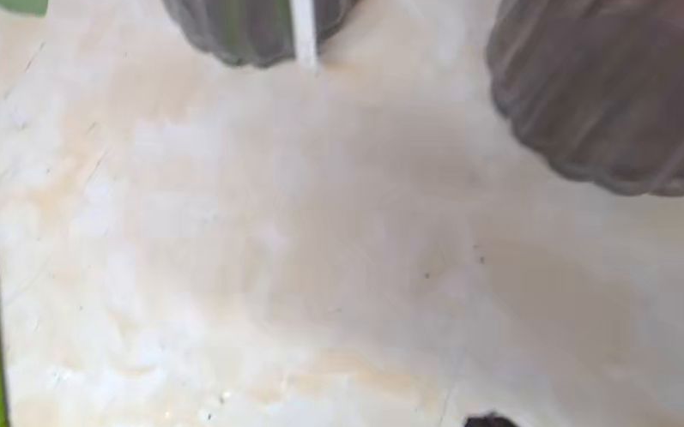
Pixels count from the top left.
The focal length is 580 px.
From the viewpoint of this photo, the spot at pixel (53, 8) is 30.2 centimeters away.
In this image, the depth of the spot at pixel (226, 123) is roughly 28.2 centimeters.
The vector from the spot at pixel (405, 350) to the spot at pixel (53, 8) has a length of 25.5 centimeters.
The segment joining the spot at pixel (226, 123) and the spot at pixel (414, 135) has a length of 8.9 centimeters.
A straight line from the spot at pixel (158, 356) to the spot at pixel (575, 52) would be 19.7 centimeters long.
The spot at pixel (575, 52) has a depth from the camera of 21.0 centimeters.
